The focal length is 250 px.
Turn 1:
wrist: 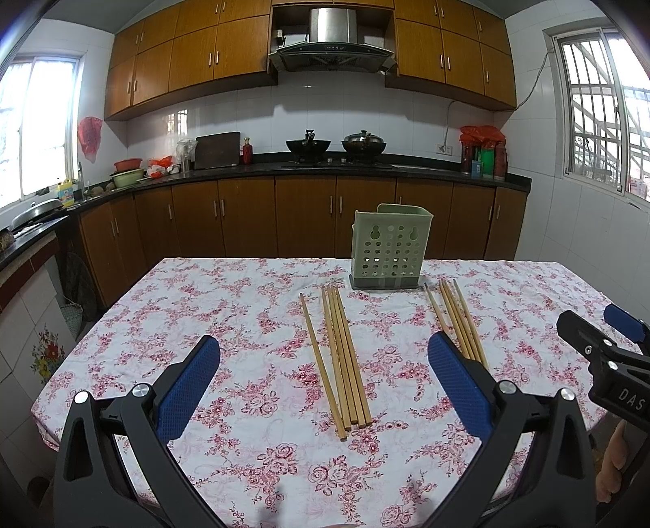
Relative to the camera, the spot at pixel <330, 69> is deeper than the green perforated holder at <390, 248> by 117 cm.
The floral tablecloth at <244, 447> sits 18 cm from the camera.
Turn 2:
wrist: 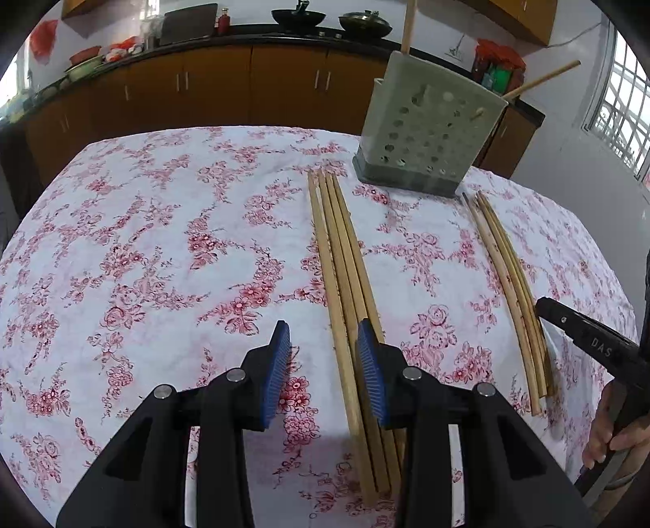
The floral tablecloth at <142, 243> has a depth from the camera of 16 cm.
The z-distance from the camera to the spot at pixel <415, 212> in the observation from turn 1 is 44 cm.
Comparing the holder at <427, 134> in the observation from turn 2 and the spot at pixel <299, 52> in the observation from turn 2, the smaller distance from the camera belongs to the holder at <427, 134> in the observation from turn 2.
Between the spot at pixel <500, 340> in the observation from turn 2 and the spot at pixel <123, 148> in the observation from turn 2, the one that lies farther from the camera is the spot at pixel <123, 148> in the observation from turn 2.
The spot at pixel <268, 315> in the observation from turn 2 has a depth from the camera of 15 cm.
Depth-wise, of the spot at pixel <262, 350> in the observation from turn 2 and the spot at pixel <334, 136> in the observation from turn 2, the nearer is the spot at pixel <262, 350> in the observation from turn 2.
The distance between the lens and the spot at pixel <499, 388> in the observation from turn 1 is 6 cm.
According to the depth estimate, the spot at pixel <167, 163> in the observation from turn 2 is 23 cm from the camera.
